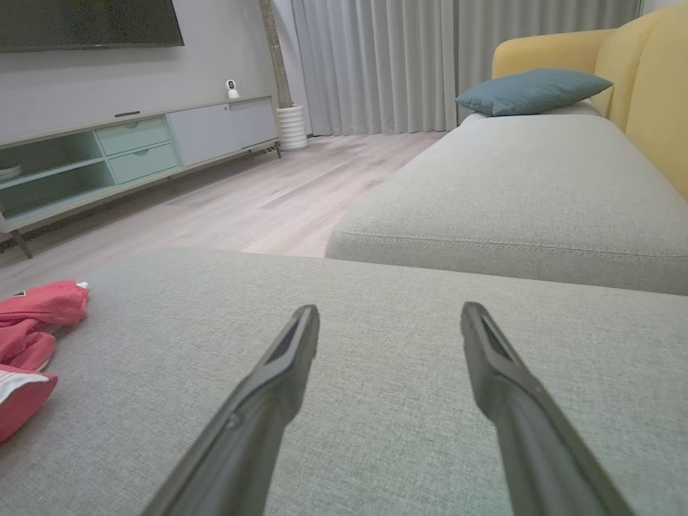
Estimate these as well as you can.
Is the gap between the camera and the spot at (34, 112) smaller than 200 inches? Answer yes or no.
yes

i need the depth for the teal pillow at pixel (534, 89)
(in inches)
52.1

The spot at (368, 486) — depth? (in inches)
5.8

Calculate the distance from the teal pillow at pixel (534, 89) to the spot at (34, 112). (in inches)
95.8

The spot at (51, 400) or the spot at (631, 257), which one's closer?
spot at (51, 400)

